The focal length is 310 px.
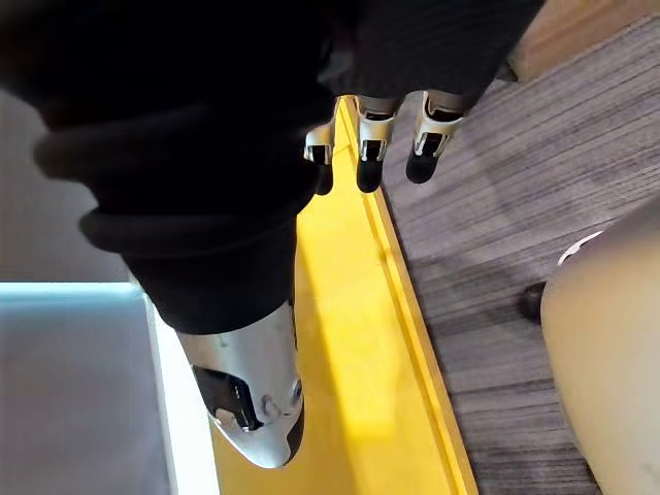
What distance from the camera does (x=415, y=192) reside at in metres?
0.679

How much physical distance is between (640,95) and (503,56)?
0.665 m

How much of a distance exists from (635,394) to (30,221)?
43.39 inches

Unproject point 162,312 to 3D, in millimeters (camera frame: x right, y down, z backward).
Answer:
(-27, 9, -54)

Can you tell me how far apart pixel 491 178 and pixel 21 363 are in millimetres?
1064

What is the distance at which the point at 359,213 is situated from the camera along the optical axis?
0.506m

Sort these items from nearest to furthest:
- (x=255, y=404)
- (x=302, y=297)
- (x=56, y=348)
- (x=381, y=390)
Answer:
(x=255, y=404)
(x=381, y=390)
(x=302, y=297)
(x=56, y=348)

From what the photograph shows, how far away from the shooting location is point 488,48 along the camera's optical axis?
6.6 cm

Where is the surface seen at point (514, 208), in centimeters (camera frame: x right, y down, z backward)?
(35.1, -9.2, -57.4)

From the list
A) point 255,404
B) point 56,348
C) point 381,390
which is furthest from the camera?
point 56,348

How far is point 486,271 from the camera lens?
587 mm

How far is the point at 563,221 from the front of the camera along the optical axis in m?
0.532

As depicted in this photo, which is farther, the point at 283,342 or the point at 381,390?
the point at 381,390

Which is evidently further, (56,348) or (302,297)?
(56,348)

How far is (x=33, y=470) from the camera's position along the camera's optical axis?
0.640 m

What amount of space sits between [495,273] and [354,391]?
0.337 metres

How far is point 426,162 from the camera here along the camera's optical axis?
0.527 ft

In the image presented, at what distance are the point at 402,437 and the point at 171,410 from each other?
2.308 feet

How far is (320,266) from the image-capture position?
535 millimetres

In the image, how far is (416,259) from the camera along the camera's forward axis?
66.2 centimetres

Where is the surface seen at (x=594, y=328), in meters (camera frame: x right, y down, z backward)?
(0.104, 0.027, -0.119)

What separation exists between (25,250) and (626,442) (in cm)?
106.9

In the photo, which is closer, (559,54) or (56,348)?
(559,54)
